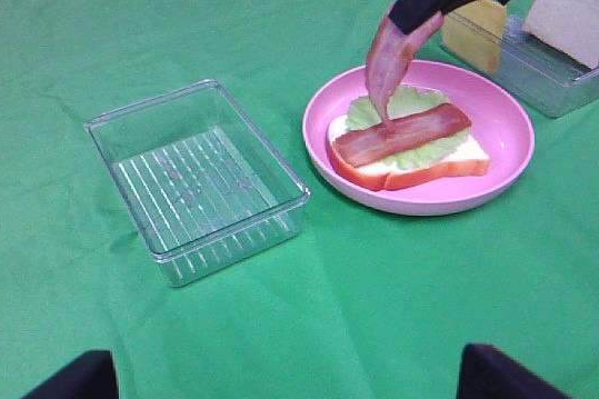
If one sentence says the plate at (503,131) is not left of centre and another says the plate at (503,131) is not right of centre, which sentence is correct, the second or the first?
the first
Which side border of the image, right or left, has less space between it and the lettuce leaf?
right
